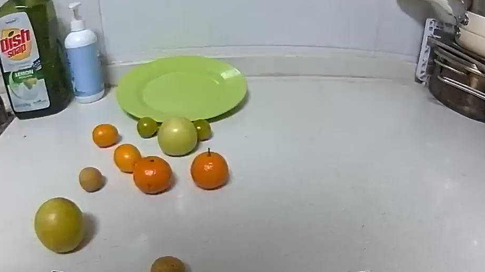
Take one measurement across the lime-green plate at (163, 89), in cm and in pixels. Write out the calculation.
Physical size ≈ 22.1 cm
Edges: (117, 91), (246, 85)
Apparent size = √((246 − 117)² + (91 − 85)²) = 129 px
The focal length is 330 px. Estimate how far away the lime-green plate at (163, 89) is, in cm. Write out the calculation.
Distance from the camera = focal length × physical size ÷ apparent size = 330 × 22.1 ÷ 129 = 56.5 cm
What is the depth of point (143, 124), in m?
0.44
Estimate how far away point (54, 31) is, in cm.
48.0
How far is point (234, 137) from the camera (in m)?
0.45
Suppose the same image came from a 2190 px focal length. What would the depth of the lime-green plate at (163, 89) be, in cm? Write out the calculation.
Distance from the camera = focal length × physical size ÷ apparent size = 2190 × 22.1 ÷ 129 = 375.2 cm
